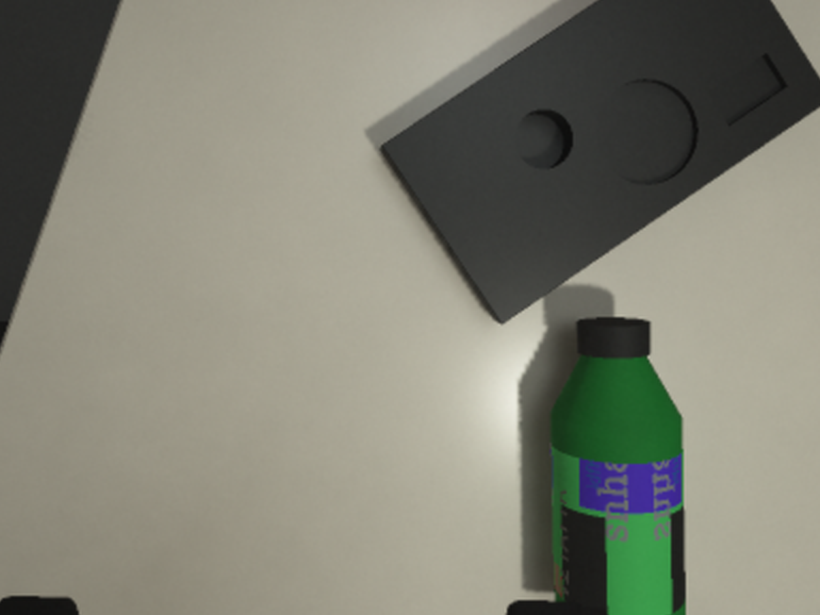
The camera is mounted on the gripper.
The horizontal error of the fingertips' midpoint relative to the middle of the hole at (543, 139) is 129 mm.
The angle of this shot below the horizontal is 82°.
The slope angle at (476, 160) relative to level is 0°.
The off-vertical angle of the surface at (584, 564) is 41°.
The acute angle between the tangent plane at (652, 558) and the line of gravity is 79°.
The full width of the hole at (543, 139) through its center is 26 mm.
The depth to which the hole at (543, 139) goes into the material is 15 mm.
